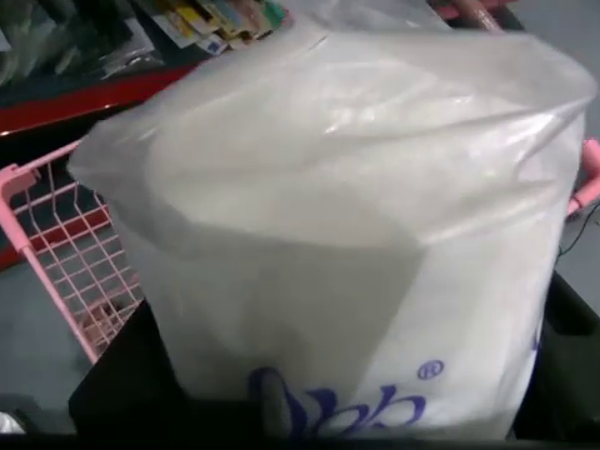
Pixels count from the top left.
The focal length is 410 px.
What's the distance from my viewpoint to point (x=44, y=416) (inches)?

That's 37.1 inches.

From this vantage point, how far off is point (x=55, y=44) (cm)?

Around 66.4 centimetres.

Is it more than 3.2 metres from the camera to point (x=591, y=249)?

no

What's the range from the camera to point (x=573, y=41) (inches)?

Roughly 88.6 inches from the viewpoint.

